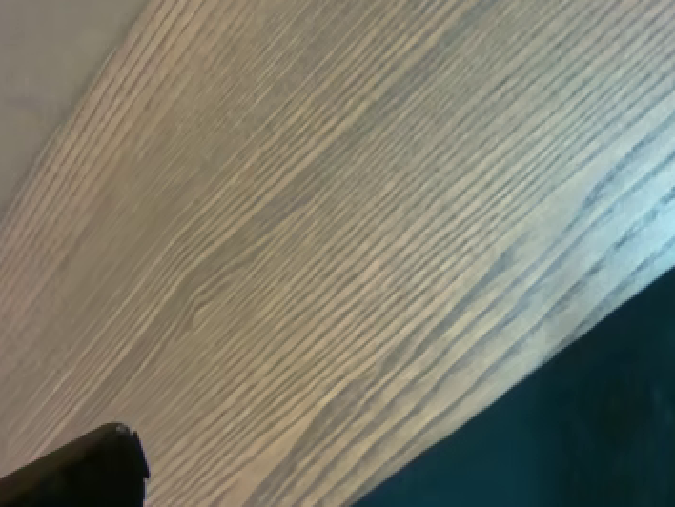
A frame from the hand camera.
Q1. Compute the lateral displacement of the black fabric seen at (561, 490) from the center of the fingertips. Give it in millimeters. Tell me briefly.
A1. 46 mm right or so.

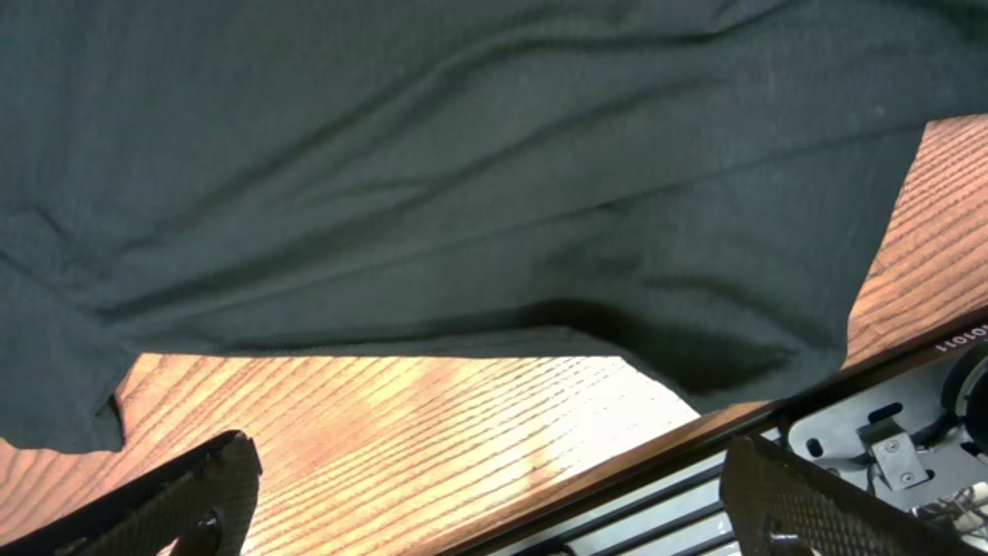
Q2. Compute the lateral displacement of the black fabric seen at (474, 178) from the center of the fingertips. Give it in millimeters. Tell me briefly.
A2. 9 mm left or so.

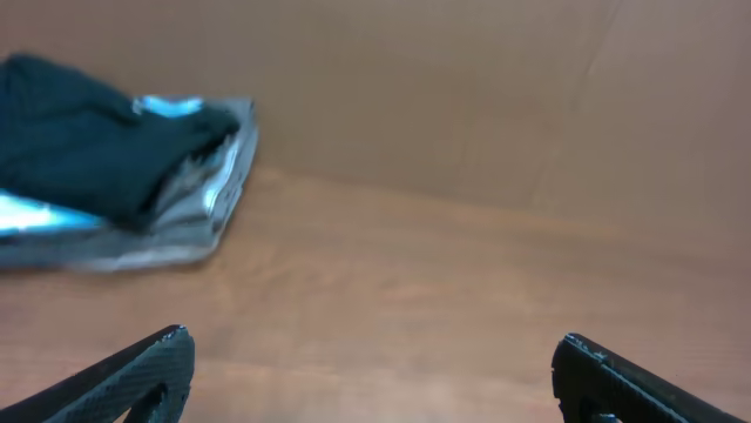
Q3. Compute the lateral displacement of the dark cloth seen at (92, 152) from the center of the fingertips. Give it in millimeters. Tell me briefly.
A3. 240 mm left or so.

